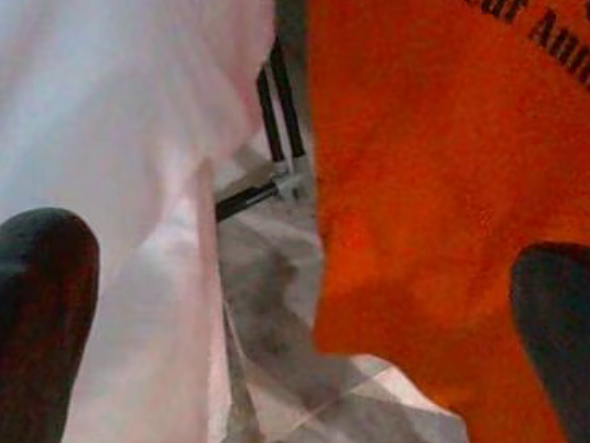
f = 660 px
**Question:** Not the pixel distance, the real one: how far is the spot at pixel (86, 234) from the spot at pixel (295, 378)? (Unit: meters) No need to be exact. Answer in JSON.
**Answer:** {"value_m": 0.71}

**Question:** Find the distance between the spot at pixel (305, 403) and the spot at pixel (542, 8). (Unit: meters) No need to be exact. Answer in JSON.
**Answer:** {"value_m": 0.56}

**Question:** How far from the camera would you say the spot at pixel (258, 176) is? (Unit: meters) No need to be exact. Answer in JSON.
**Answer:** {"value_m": 0.92}

